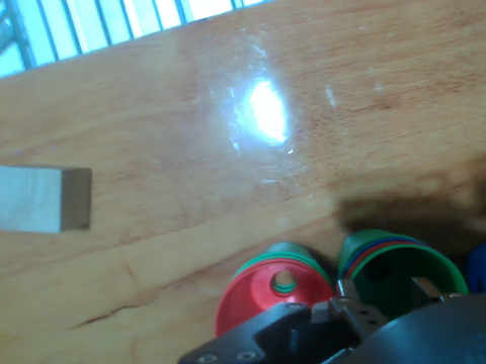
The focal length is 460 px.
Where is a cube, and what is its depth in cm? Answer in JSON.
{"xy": [42, 191], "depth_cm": 34.0}
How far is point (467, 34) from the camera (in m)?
0.391
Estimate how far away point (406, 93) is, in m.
0.394
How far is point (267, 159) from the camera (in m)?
0.395
